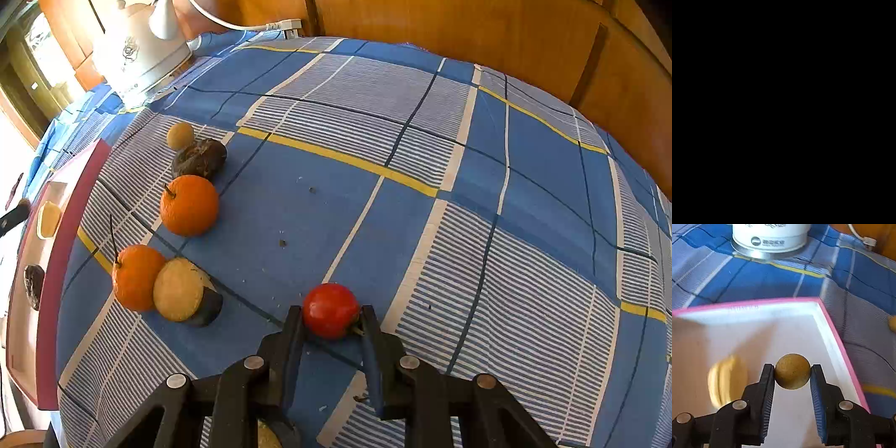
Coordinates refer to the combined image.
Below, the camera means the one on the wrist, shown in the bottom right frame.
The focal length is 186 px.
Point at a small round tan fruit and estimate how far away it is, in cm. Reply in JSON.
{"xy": [792, 371], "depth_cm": 10.4}
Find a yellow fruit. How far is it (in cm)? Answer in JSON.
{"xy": [728, 381], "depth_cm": 14.4}
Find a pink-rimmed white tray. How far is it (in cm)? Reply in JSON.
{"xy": [745, 304], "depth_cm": 20.1}
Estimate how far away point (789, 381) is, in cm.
10.4
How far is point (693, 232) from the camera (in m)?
0.31
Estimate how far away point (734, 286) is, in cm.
25.4
